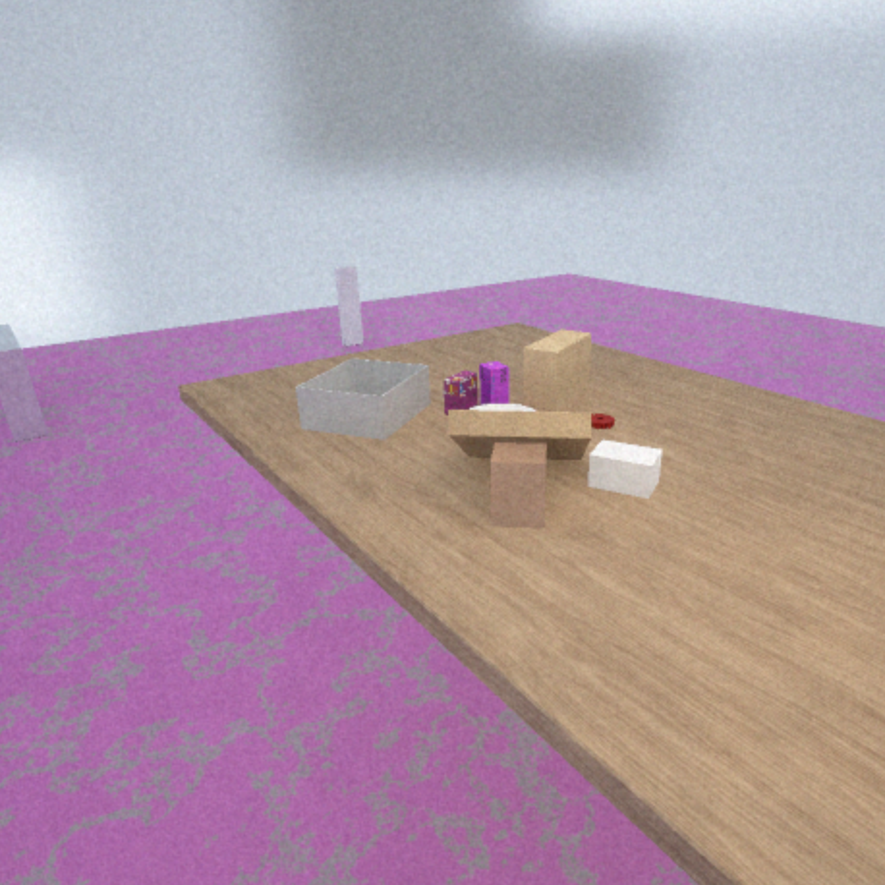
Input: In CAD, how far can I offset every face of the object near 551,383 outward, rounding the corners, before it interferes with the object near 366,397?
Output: Approx. 6.1 inches.
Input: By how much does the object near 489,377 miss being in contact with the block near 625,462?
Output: Approx. 9.5 inches.
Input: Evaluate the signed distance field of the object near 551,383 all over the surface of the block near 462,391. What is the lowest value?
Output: Approx. 3.0 inches.
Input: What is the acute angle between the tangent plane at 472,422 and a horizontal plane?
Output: Approx. 59°.
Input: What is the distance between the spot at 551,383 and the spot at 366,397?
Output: Approx. 11.7 inches.
